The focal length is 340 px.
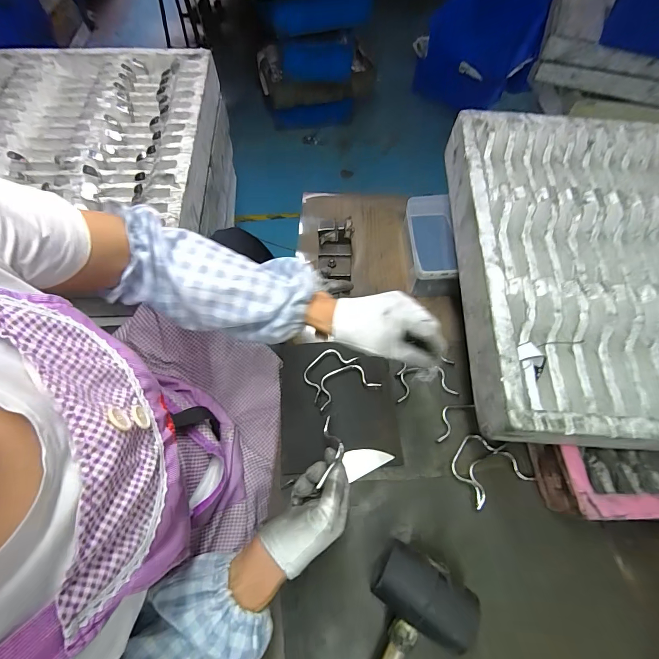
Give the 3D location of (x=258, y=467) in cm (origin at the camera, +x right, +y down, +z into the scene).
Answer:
(-11.4, 22.3, 55.3)

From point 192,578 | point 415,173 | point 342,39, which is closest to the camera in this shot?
point 192,578

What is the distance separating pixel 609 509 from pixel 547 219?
39.1 cm

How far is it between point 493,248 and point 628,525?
43.2 centimetres

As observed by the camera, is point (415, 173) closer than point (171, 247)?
No

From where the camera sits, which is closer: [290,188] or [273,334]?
[273,334]

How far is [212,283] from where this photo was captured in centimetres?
36.3

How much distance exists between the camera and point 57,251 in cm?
28.0

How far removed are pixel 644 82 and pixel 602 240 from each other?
158.9cm

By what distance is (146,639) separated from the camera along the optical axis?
318 millimetres

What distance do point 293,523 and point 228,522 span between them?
0.686ft

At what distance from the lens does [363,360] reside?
1.815 feet

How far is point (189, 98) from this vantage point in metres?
0.687

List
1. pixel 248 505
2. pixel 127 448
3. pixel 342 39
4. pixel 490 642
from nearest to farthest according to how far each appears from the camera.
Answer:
pixel 127 448 → pixel 490 642 → pixel 248 505 → pixel 342 39

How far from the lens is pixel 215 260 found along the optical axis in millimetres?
375

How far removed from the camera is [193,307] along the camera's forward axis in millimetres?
376

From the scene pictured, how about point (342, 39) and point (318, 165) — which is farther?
point (318, 165)

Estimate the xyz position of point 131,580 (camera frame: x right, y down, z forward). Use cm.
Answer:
(-13.1, 16.6, 22.6)

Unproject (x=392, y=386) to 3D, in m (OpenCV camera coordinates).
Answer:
(0.100, 0.090, 0.538)

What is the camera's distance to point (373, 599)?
43.0 centimetres

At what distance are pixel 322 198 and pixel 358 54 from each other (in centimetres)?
166.9

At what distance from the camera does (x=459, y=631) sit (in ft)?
1.234

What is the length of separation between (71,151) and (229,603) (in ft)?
2.428
